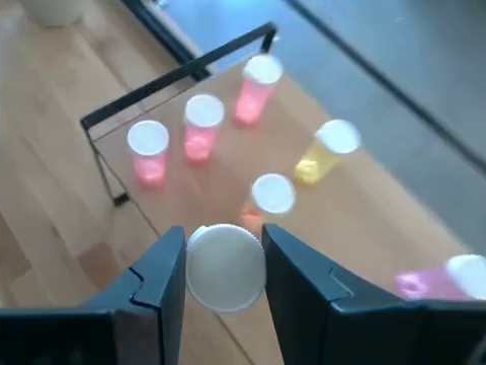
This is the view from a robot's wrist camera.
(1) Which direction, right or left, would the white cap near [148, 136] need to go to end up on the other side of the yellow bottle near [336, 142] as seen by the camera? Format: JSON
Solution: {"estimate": "right"}
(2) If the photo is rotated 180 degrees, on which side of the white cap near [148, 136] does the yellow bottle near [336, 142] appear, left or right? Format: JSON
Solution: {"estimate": "left"}
